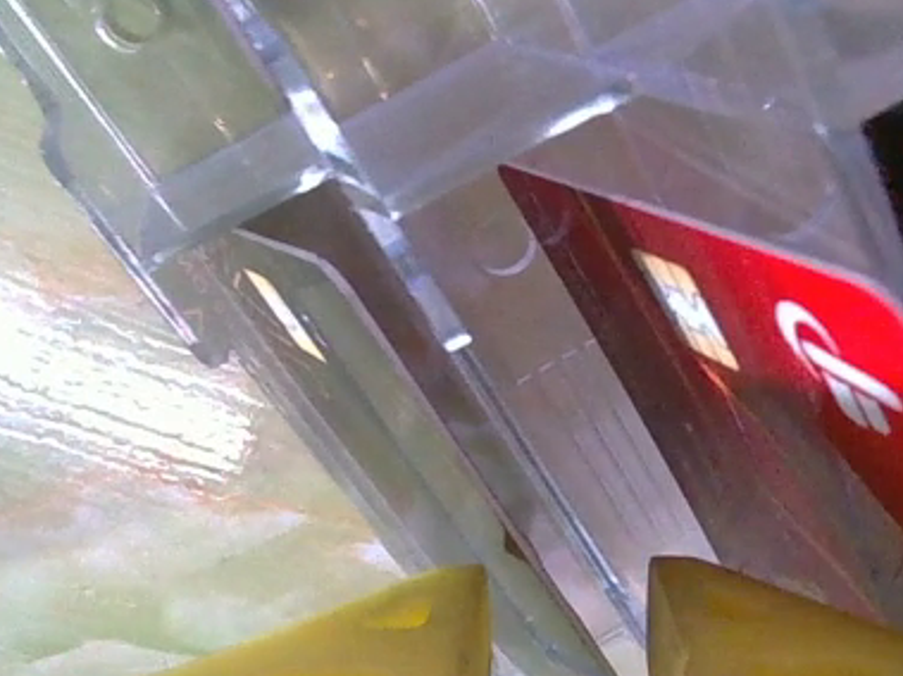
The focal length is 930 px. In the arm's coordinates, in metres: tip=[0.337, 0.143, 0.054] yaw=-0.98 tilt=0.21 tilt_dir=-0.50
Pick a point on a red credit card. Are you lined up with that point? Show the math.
Red credit card: at (727, 334)
Going straight down, the gripper lands at: (510, 403)
Gap right in the picture ≈ 0.011 m
Gap up in the picture ≈ 0.034 m
Picture right, in the arm's axes = (cos(yaw), sin(yaw)) = (cos(-0.98), sin(-0.98)) = (0.557, -0.830)
Picture up, in the arm's axes = (-sin(yaw), cos(yaw)) = (0.830, 0.557)
Move = gap right × picture right + gap up × picture up = 0.011 × (0.557, -0.830) + 0.034 × (0.830, 0.557) = (0.034, 0.010) m
Goal = tip + move = (0.337, 0.143) + (0.034, 0.010) = (0.371, 0.153) m
Distance to move = √(0.034² + 0.010²) = 0.035 m
Lined up (within 0.02 m)? 0.035 ≥ 0.02, so no
